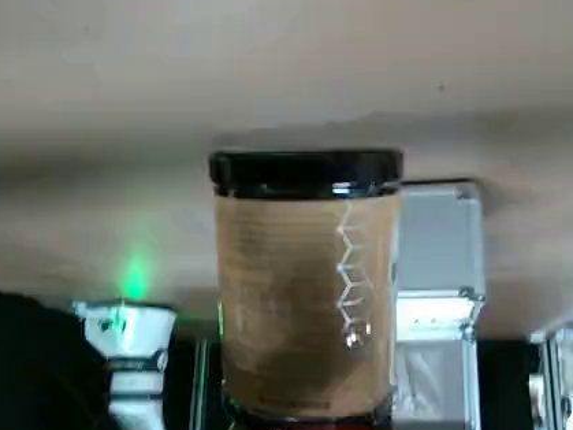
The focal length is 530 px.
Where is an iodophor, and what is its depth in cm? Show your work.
Position in the image: (302, 293)
Edges: (223, 348), (393, 348)
Span in pixels = 393 - 223 = 170 px
Physical span ≈ 3.8 cm
Distance = focal length · physical span / span in pixels = 530 · 3.8 / 170 = 11.8 cm
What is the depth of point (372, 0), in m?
0.292
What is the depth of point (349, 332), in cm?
11.3
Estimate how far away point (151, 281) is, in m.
0.946
